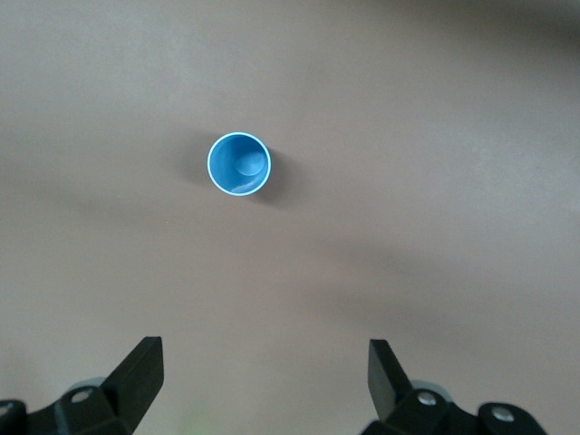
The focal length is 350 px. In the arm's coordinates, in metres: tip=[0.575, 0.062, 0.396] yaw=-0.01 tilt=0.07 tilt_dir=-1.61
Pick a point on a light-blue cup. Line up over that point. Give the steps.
Light-blue cup: at (238, 158)
Going straight down, the gripper lands at: (283, 209)
Error right in the image ≈ -0.067 m
Error up in the image ≈ 0.080 m
Image right, in the arm's axes = (cos(yaw), sin(yaw)) = (cos(-0.01), sin(-0.01)) = (1.000, -0.010)
Image up, in the arm's axes = (-sin(yaw), cos(yaw)) = (0.010, 1.000)
Move = error right × image right + error up × image up = -0.067 × (1.000, -0.010) + 0.080 × (0.010, 1.000) = (-0.066, 0.081) m
Target = tip + move = (0.575, 0.062) + (-0.066, 0.081) = (0.509, 0.143) m
Length of the move = √((-0.066)² + 0.081²) = 0.104 m
Already lined up (within 0.02 m)? 0.104 ≥ 0.02, so no
